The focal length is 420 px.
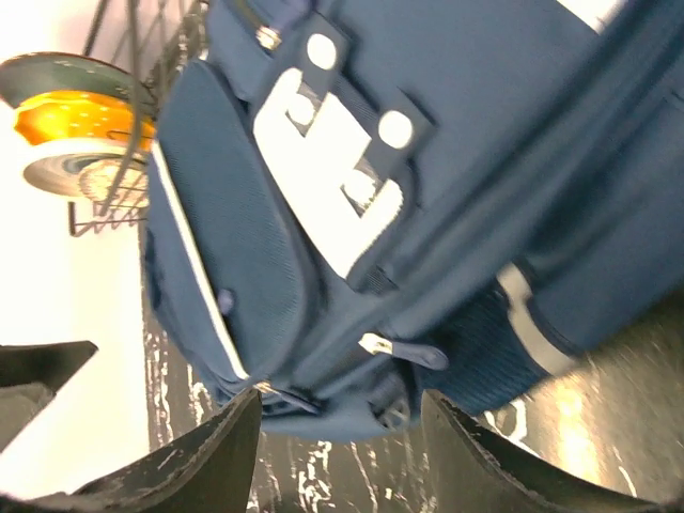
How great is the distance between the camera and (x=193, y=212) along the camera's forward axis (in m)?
0.292

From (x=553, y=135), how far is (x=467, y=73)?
0.125 ft

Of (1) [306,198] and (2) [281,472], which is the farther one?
(2) [281,472]

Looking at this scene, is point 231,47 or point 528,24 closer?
point 528,24

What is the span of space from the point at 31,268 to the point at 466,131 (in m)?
0.754

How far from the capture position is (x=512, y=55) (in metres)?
0.138

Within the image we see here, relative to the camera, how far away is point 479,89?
14.6 centimetres

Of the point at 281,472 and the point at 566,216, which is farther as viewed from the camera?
the point at 281,472

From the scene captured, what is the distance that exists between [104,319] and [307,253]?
62.8 centimetres

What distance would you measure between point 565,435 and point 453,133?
158mm

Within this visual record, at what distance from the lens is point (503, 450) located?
82 mm

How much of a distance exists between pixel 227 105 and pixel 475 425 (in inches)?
8.75

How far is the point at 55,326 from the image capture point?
662 millimetres

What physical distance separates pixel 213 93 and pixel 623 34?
0.706 feet

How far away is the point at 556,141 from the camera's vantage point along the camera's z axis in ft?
0.445

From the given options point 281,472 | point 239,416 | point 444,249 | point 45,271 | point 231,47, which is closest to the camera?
point 239,416

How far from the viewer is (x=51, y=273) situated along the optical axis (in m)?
0.678

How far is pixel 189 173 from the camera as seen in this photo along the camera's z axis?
0.951ft

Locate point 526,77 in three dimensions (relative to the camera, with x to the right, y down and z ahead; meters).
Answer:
(0.058, -0.060, 0.135)

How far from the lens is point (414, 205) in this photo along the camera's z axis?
16.5 centimetres

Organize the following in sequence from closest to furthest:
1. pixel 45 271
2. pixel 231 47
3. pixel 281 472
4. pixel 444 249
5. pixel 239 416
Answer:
pixel 239 416 → pixel 444 249 → pixel 231 47 → pixel 281 472 → pixel 45 271

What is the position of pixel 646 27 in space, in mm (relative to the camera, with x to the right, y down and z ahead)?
(86, -67, 118)

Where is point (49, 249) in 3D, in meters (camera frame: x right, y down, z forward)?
(-0.490, -0.019, 0.684)
